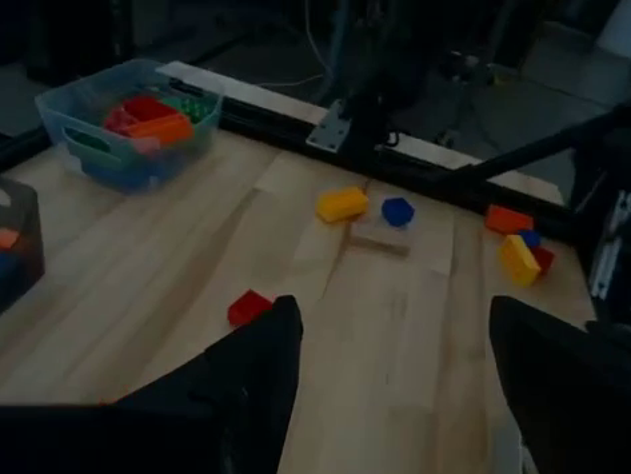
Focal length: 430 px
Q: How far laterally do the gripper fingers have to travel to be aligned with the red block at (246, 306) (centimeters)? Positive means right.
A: -11.6
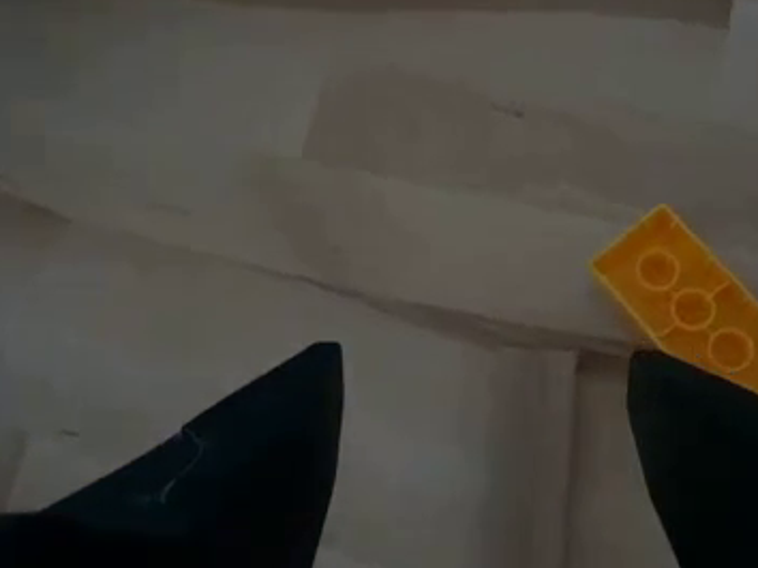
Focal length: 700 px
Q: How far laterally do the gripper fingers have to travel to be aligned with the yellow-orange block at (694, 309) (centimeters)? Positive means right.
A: 7.2
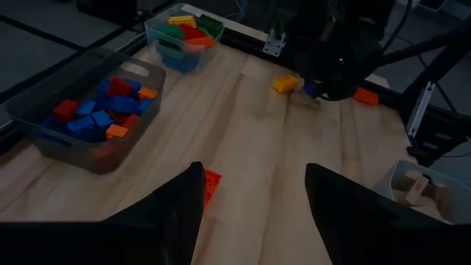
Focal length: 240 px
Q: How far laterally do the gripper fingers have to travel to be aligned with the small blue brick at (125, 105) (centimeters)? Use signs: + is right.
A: -20.1
